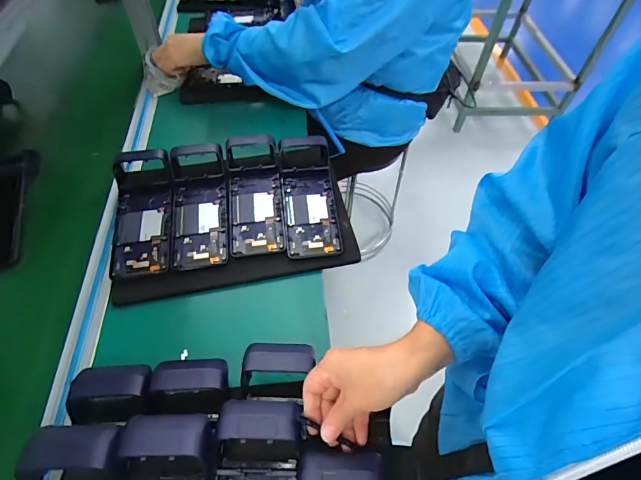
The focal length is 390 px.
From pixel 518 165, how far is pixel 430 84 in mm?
689

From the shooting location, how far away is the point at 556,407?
175mm

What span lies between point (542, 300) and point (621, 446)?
0.306ft

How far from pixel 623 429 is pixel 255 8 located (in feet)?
3.722

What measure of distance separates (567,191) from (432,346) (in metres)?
0.160

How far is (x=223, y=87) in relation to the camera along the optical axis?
81.9 cm

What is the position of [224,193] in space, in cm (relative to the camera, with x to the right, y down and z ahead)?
(-15.4, -7.5, 63.6)

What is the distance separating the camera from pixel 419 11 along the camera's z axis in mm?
725

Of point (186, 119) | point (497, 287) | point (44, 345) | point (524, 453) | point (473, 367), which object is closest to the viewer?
point (524, 453)

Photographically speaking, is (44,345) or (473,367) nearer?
(473,367)

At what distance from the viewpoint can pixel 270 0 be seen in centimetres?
100.0

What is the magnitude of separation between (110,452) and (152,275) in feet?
0.805

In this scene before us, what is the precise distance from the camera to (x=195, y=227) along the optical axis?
0.600 m

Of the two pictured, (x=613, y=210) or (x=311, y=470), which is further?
(x=311, y=470)

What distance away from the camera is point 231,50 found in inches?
29.18

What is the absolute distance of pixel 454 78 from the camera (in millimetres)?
1006

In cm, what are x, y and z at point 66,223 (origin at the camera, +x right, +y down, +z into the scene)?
(-39.9, -2.5, 61.8)

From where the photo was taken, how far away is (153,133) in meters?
0.747

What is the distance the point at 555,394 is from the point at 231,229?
49.3 cm

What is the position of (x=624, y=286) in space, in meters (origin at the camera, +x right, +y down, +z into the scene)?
(0.146, 0.022, 0.190)

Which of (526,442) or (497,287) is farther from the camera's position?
(497,287)

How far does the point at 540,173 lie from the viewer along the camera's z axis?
0.311m

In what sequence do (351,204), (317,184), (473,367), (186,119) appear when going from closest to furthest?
(473,367)
(317,184)
(186,119)
(351,204)
